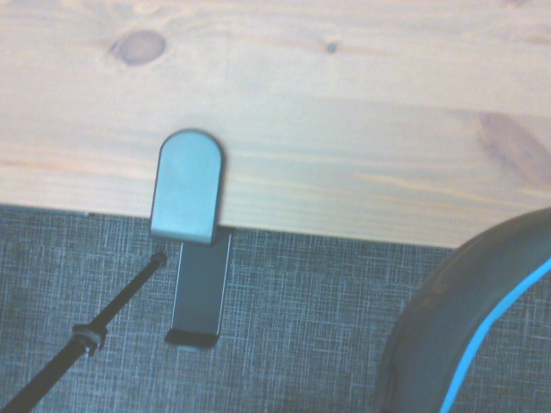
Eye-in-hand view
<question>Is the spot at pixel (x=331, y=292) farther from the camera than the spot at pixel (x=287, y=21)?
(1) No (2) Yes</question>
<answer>(2)</answer>
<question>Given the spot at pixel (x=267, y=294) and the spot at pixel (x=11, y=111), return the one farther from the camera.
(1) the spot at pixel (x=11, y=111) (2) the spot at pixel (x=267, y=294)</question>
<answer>(2)</answer>
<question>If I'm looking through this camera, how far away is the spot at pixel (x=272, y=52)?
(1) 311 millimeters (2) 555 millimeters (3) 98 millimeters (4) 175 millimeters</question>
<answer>(1)</answer>
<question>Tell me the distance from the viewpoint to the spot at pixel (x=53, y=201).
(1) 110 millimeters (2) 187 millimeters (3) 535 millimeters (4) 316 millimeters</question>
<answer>(4)</answer>
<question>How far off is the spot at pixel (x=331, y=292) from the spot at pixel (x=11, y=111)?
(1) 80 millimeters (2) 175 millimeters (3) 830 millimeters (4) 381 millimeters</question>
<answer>(3)</answer>
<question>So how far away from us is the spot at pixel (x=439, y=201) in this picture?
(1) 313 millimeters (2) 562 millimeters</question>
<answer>(1)</answer>
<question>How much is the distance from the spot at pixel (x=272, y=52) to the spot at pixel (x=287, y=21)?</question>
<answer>20 millimeters</answer>
